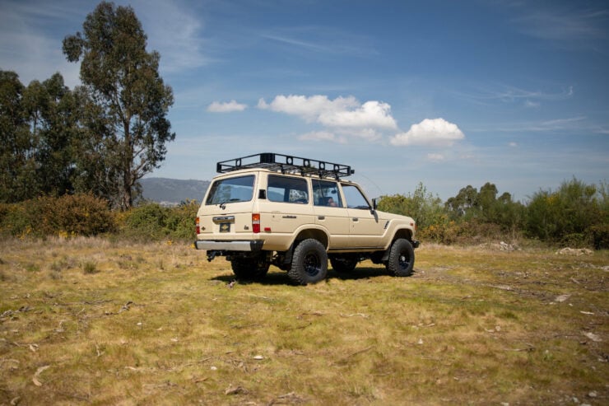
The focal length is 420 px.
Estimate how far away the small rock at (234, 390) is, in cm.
322.9
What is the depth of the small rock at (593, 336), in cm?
443.4
